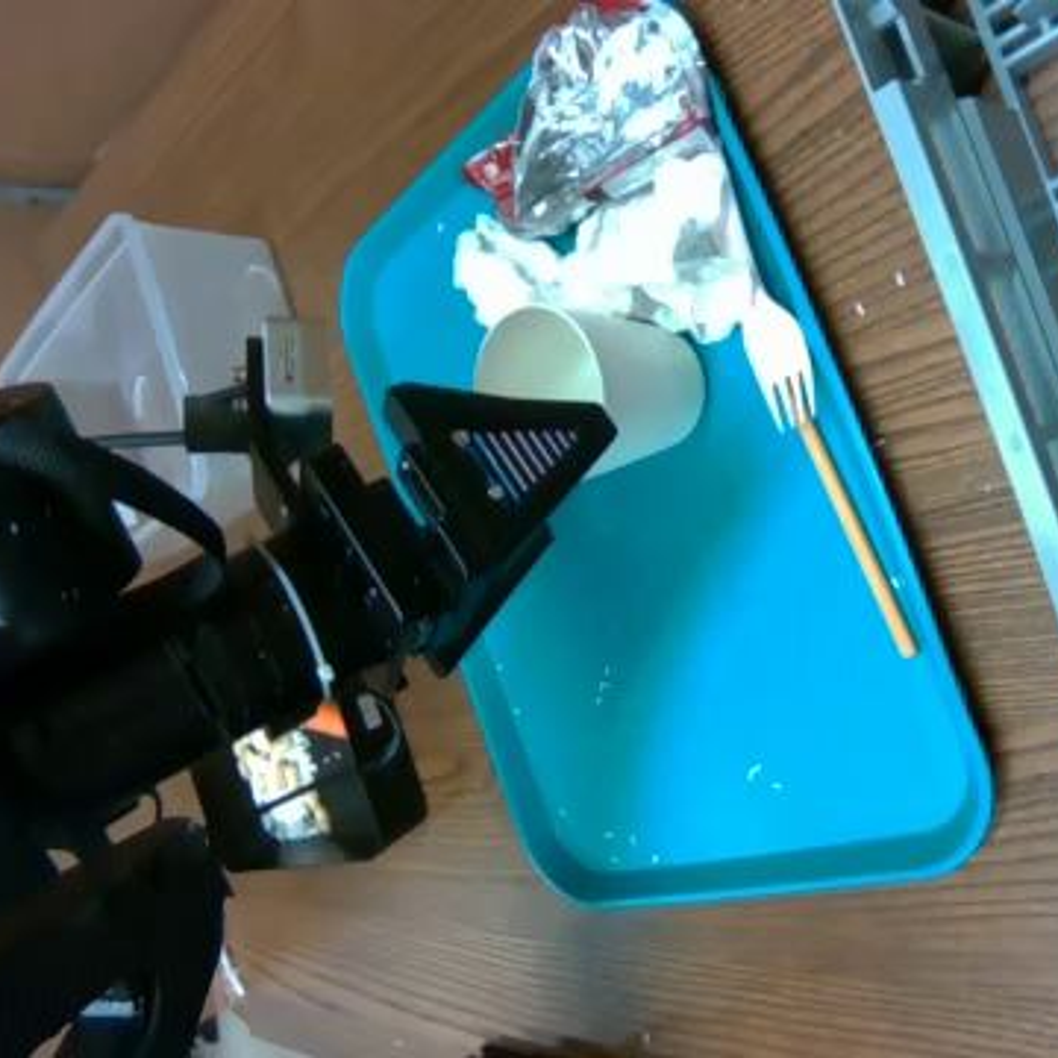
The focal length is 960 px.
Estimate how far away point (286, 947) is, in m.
0.83
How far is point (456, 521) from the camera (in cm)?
28.8
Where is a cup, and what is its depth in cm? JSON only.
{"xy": [559, 354], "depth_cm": 40.1}
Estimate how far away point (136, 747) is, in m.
0.28
